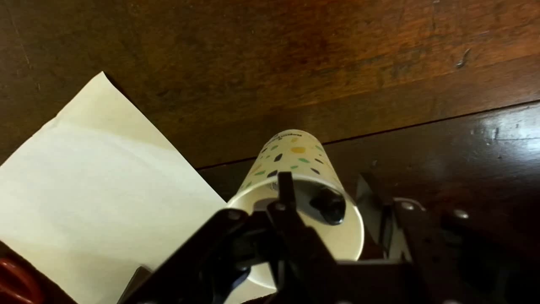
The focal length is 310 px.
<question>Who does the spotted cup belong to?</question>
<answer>The photo gives no indication of who owns the cup, so I can't tell.</answer>
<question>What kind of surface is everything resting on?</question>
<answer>It looks like a dark, reddish-brown wooden surface with a visible seam running across it.</answer>
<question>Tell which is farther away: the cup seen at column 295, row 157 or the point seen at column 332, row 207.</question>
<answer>the cup</answer>
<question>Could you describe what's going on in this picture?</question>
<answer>A dark gripper is reaching over a pale cup decorated with small colored spots, and there is something dark and shiny inside the cup. To the left lies a white sheet that looks like paper or a napkin, with part of a red object at the lower-left corner. Everything is seen against dark brown wood, and the lower right is in deep shadow.</answer>
